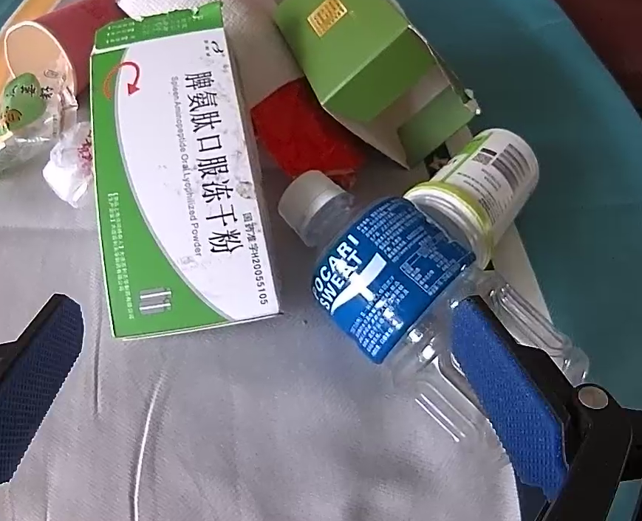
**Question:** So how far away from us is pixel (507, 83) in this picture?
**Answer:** 33.5 centimetres

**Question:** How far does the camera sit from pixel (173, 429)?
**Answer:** 17.5 centimetres

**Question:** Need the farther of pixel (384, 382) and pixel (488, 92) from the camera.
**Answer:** Pixel (488, 92)

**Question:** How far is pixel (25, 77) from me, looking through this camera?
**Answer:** 21.3 centimetres

